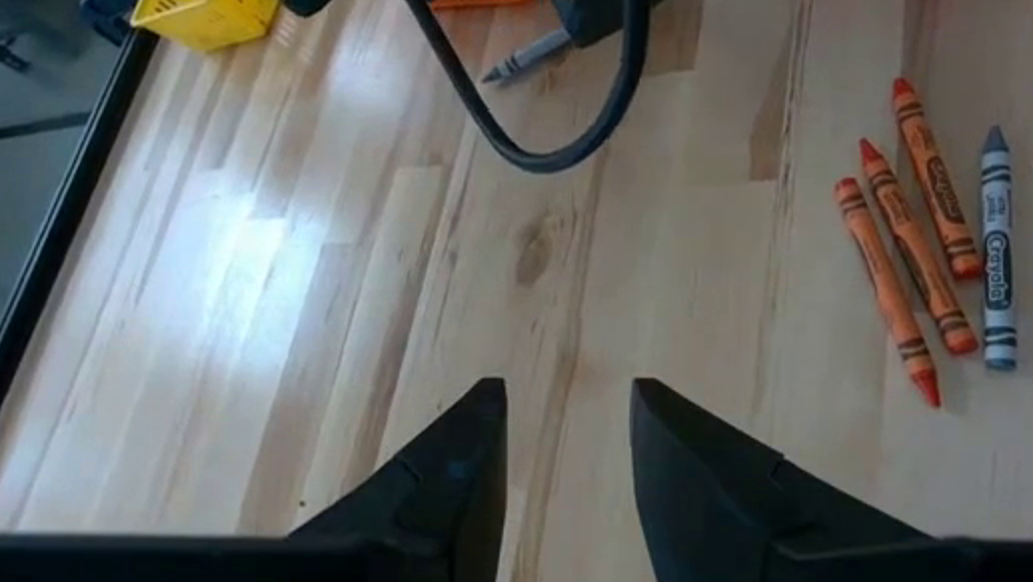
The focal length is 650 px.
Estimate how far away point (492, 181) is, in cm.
35.3
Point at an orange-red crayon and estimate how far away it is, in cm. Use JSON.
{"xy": [900, 321], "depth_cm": 22.7}
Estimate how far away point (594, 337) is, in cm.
29.1
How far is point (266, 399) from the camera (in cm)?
37.9
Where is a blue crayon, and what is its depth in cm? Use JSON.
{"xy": [998, 175], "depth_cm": 22.7}
